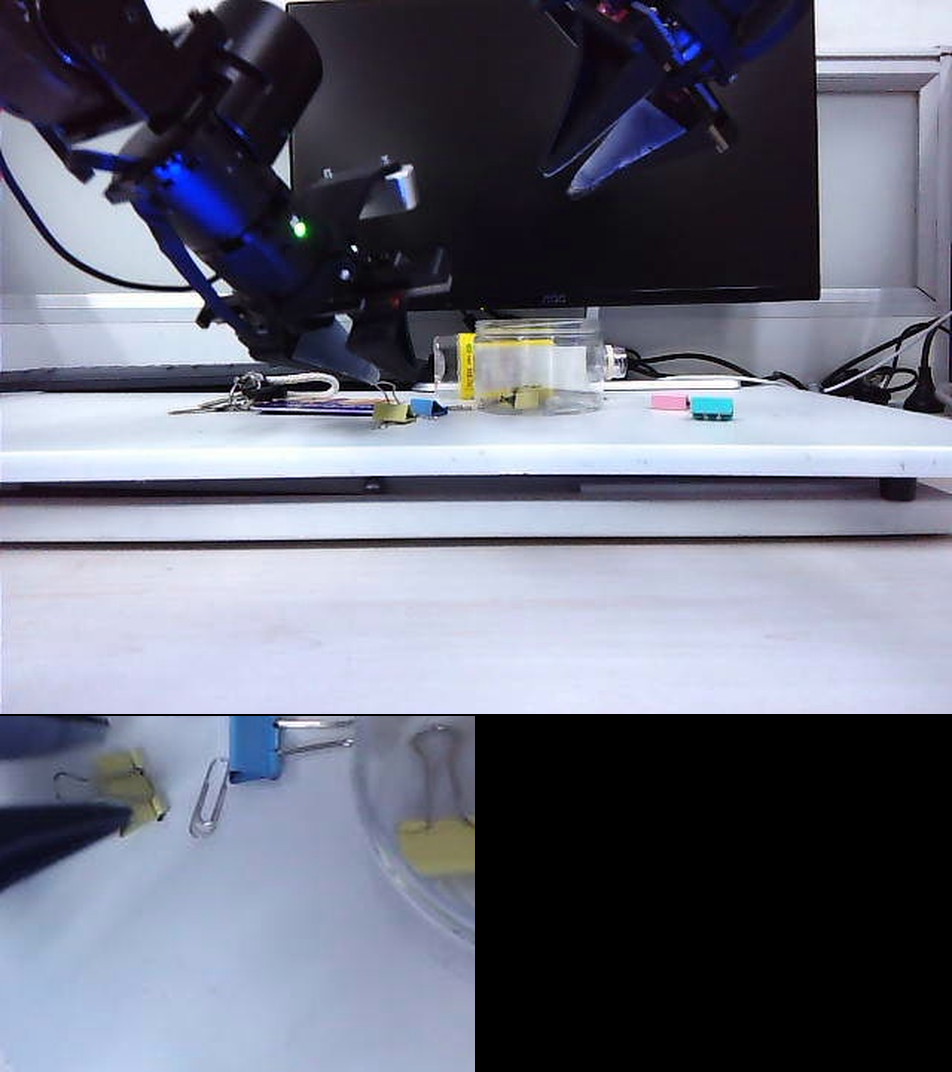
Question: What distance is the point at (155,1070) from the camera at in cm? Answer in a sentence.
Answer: The z-distance from the camera to the point at (155,1070) is 25.2 cm.

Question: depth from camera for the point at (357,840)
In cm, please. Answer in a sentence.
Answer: The point at (357,840) appears at a camera distance of 25.5 cm.

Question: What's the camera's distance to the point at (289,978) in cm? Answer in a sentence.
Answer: Measured from the camera, the point at (289,978) is 25.0 cm away.

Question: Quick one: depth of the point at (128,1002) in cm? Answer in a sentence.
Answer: From the viewpoint of this photo, the point at (128,1002) is 25.9 cm away.

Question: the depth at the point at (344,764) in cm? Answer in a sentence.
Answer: The scene depth at the point at (344,764) is 26.1 cm.

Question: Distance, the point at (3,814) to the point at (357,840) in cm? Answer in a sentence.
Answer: The straight-line distance between the point at (3,814) and the point at (357,840) is 10.5 cm.

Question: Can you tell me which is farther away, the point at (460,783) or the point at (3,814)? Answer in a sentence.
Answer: Of the point at (460,783) and the point at (3,814), the more remote from the camera is the point at (460,783).

